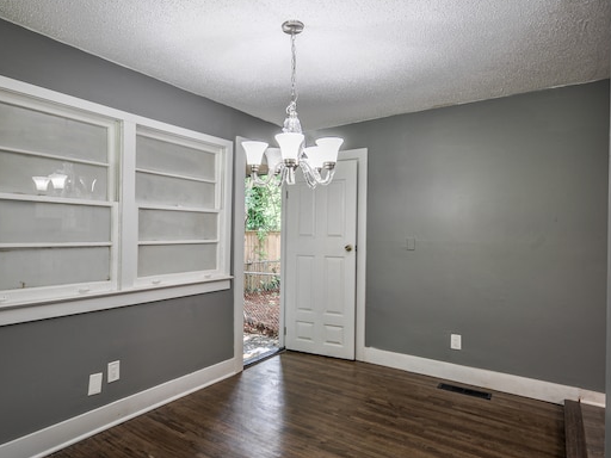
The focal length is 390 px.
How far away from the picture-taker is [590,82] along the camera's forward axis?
303cm

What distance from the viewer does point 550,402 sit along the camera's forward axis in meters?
3.09

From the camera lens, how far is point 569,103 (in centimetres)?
309

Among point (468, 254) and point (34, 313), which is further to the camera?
point (468, 254)

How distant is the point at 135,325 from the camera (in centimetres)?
265

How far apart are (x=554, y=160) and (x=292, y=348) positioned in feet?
9.74

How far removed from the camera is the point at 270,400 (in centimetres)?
292

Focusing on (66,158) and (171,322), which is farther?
(171,322)

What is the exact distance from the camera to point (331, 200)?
4.10 meters

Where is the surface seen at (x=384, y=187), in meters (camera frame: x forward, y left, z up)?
(3.87, -0.77, 0.40)

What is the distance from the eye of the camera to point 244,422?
8.38 feet

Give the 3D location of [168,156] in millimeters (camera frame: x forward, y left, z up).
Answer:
(2986, 1076, 565)

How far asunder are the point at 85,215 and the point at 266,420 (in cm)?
182

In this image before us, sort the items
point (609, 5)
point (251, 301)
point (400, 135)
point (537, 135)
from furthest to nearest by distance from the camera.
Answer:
1. point (251, 301)
2. point (400, 135)
3. point (537, 135)
4. point (609, 5)

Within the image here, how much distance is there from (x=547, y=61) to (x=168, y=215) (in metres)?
2.85

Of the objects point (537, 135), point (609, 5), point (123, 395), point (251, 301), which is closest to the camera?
point (609, 5)

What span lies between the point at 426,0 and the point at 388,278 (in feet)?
8.08

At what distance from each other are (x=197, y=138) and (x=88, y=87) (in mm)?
902

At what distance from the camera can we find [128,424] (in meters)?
2.49

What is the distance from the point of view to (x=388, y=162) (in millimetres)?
3843

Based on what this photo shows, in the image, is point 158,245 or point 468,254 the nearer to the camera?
point 158,245

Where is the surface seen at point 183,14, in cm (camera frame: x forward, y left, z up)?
(201, 64, 112)

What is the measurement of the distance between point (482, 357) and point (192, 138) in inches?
119
